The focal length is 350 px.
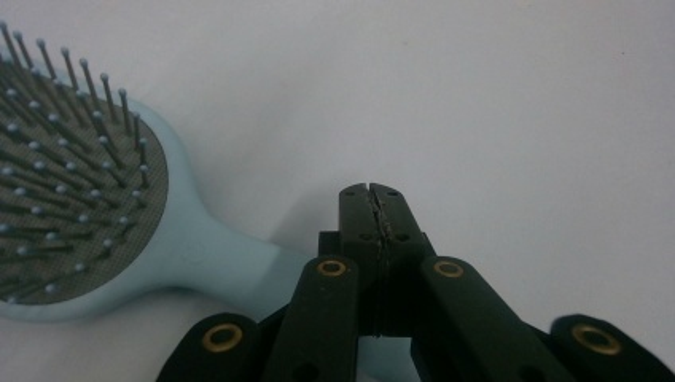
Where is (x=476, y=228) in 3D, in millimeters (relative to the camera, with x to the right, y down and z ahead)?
(54, 14, 133)

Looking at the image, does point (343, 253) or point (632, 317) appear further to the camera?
point (632, 317)

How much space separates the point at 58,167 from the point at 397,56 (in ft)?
0.42

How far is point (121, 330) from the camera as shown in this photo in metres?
0.11

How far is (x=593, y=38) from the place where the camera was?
171mm

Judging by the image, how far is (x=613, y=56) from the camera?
0.554 ft

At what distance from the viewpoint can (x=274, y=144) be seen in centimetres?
13.4

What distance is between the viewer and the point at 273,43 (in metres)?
0.15

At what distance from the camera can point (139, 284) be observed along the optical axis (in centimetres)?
10.5

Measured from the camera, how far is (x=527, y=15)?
0.17 m

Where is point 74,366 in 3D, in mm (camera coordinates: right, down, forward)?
(-80, 53, 104)

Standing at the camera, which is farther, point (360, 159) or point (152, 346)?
point (360, 159)

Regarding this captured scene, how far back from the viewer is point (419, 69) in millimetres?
153

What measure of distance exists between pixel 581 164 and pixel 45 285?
0.658 ft

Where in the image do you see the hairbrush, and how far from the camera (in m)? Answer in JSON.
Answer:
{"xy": [96, 215], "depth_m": 0.089}

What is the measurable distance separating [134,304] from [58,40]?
0.11 m

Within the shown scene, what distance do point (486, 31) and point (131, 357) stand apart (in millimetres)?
195
